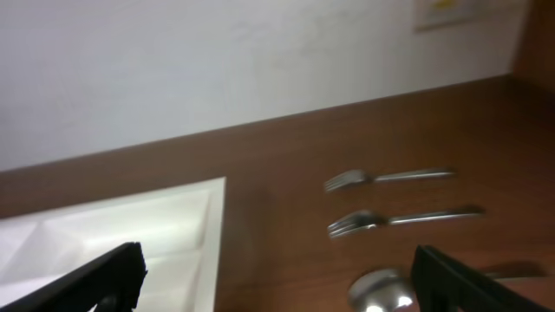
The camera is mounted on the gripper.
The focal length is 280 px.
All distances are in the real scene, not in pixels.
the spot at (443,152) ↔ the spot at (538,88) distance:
12.1 inches.
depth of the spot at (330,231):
13.7 inches.
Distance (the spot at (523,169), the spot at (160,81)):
24.7 inches.
